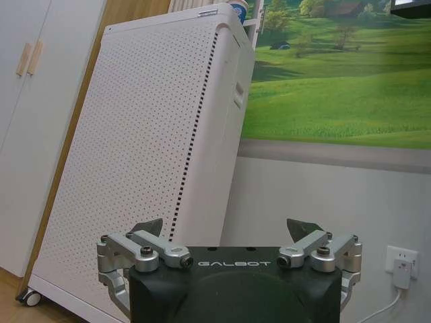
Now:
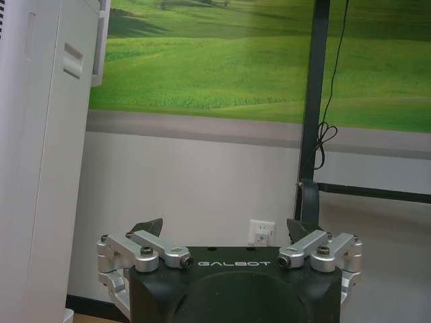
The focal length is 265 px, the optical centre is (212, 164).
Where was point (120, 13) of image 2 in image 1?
[260, 64]
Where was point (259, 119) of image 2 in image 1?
[395, 146]
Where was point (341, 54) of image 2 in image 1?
out of view
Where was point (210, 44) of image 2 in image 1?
[342, 82]
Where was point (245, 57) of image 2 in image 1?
[378, 91]
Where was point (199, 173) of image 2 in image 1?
[330, 196]
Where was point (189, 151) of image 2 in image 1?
[320, 174]
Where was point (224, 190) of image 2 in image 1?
[357, 213]
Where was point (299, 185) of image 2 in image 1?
out of view
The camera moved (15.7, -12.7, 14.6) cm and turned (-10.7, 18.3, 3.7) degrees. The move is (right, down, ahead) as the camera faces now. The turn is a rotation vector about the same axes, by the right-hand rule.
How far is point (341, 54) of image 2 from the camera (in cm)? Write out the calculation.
Same point in image 1: out of view, so can't triangulate
Depth ≈ 87.6 cm
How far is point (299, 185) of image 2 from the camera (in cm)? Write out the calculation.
Same point in image 1: out of view, so can't triangulate
Depth ≈ 70.9 cm
